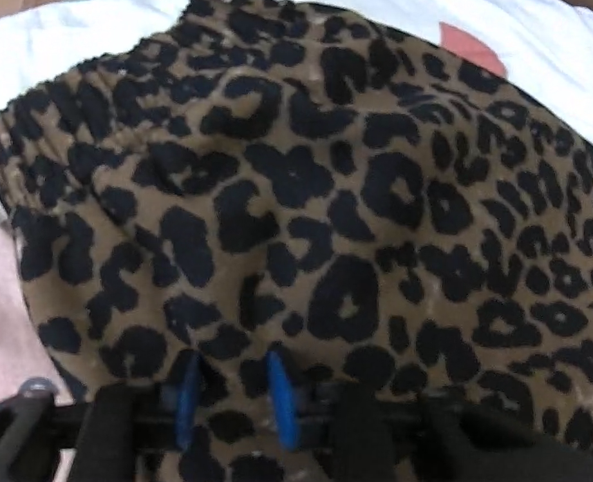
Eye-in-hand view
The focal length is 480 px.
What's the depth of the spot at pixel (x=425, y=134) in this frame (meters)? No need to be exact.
Approximately 0.17 m.
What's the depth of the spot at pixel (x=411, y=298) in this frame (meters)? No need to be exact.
Approximately 0.17 m.
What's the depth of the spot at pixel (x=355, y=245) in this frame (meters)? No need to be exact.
Approximately 0.15 m.
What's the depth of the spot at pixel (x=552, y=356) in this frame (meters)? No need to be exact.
Approximately 0.17 m.
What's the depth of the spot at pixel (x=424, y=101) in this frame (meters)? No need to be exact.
Approximately 0.18 m.
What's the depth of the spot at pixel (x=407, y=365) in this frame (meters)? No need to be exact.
Approximately 0.16 m.
